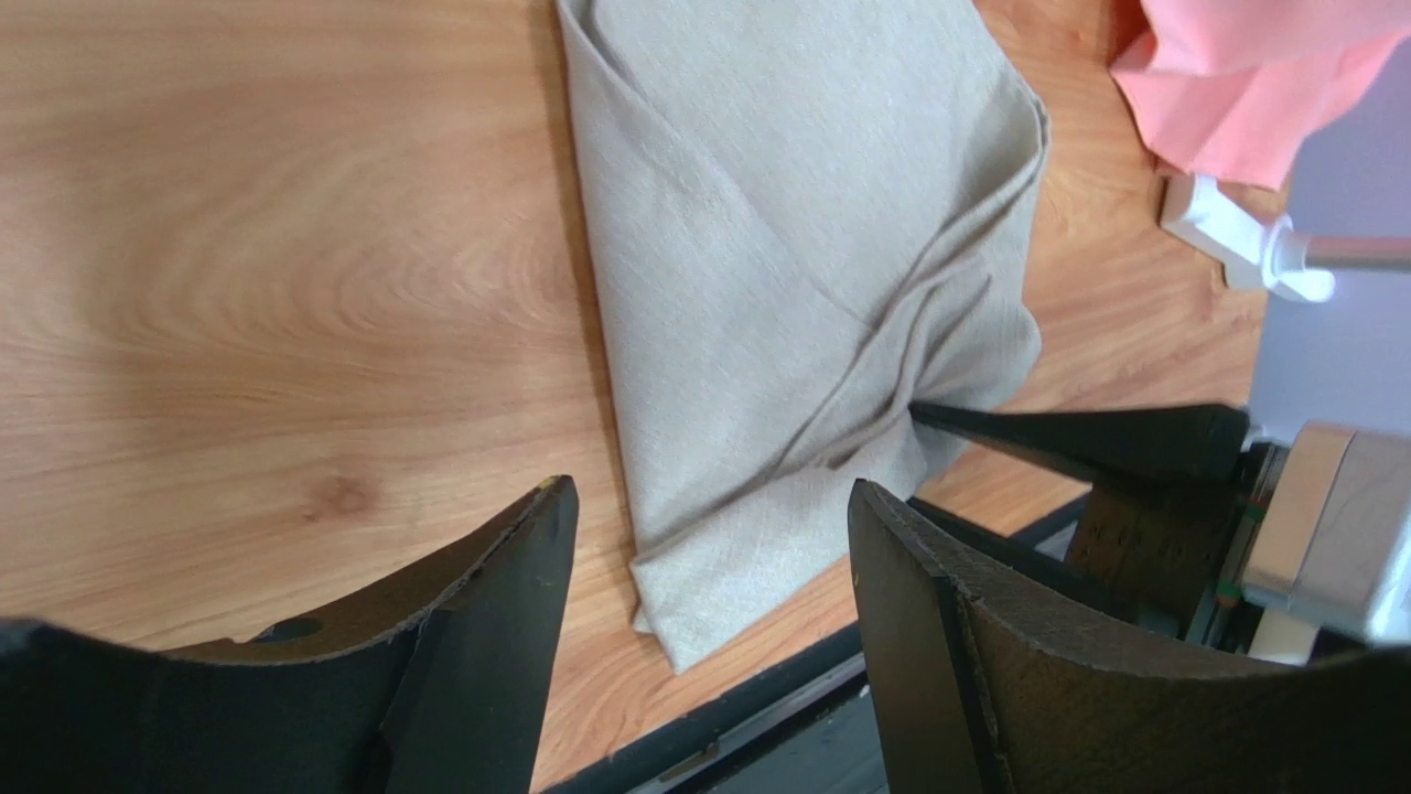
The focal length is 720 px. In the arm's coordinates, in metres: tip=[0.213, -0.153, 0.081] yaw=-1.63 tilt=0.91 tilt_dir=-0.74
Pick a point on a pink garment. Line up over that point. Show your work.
Pink garment: pixel (1247, 70)
Spot straight below the gripper: (549, 424)
Error right in the picture ≈ 0.394 m
Error up in the picture ≈ 0.148 m
Picture right, in the arm's axes = (cos(yaw), sin(yaw)) = (cos(-1.63), sin(-1.63)) = (-0.059, -0.998)
Picture up, in the arm's axes = (-sin(yaw), cos(yaw)) = (0.998, -0.059)
Move = error right × picture right + error up × picture up = 0.394 × (-0.059, -0.998) + 0.148 × (0.998, -0.059) = (0.124, -0.402) m
New position = tip + move = (0.213, -0.153) + (0.124, -0.402) = (0.337, -0.555) m
Length of the move = √(0.124² + (-0.402)²) = 0.421 m
Lined up before moving (within 0.02 m)? 0.421 ≥ 0.02, so no
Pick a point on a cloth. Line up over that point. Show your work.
Cloth: pixel (810, 136)
Spot straight below the gripper: (549, 424)
Error right in the picture ≈ 0.100 m
Error up in the picture ≈ 0.088 m
Picture right, in the arm's axes = (cos(yaw), sin(yaw)) = (cos(-1.63), sin(-1.63)) = (-0.059, -0.998)
Picture up, in the arm's axes = (-sin(yaw), cos(yaw)) = (0.998, -0.059)
Move = error right × picture right + error up × picture up = 0.100 × (-0.059, -0.998) + 0.088 × (0.998, -0.059) = (0.082, -0.105) m
New position = tip + move = (0.213, -0.153) + (0.082, -0.105) = (0.295, -0.258) m
Length of the move = √(0.082² + (-0.105)²) = 0.133 m
Lined up before moving (within 0.02 m)? 0.133 ≥ 0.02, so no
